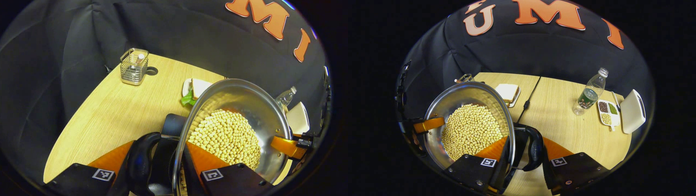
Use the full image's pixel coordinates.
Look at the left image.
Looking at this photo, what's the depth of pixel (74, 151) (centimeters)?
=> Depth: 18.1 cm.
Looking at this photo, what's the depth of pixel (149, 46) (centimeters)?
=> Depth: 63.4 cm.
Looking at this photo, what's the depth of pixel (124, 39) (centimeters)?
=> Depth: 63.9 cm.
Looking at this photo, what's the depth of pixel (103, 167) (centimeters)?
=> Depth: 6.9 cm.
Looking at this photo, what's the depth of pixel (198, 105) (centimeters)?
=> Depth: 13.8 cm.
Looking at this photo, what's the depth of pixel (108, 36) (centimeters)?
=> Depth: 59.0 cm.
